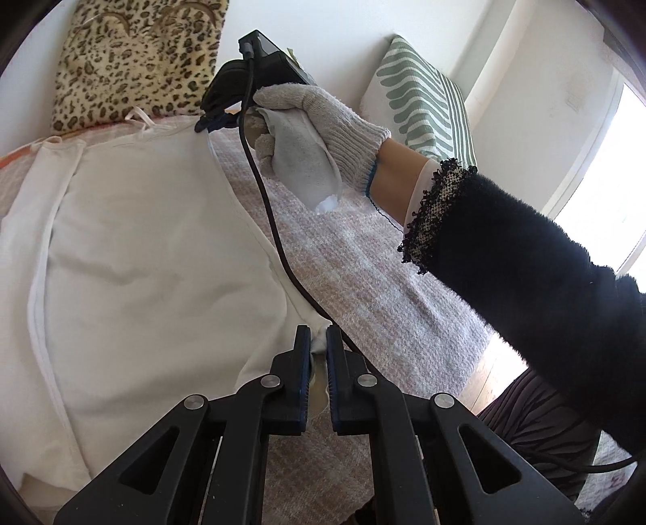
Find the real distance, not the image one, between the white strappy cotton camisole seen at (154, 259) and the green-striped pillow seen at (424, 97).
33.0 inches
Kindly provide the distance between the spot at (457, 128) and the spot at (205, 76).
37.3 inches
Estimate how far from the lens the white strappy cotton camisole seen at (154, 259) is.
5.9 inches
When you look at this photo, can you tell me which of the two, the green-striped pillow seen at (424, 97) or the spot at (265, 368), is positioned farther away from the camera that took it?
the green-striped pillow seen at (424, 97)
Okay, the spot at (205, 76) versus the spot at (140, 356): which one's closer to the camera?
the spot at (140, 356)
